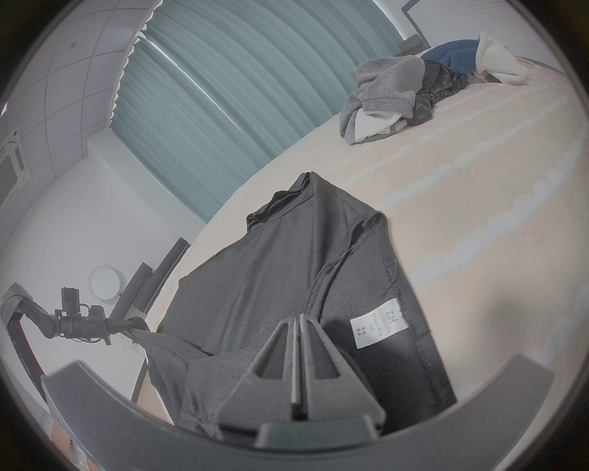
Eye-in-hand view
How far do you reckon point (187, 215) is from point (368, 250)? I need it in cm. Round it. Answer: Around 279 cm, point to point.
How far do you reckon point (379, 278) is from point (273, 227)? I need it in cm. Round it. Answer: Around 18 cm, point to point.
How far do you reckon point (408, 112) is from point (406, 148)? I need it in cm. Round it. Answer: Around 8 cm, point to point.
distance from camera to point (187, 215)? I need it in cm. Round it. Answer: Close to 226 cm.
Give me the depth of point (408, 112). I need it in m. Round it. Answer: 0.17 m from the camera.
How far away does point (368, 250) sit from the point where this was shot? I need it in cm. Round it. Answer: 12 cm or so.
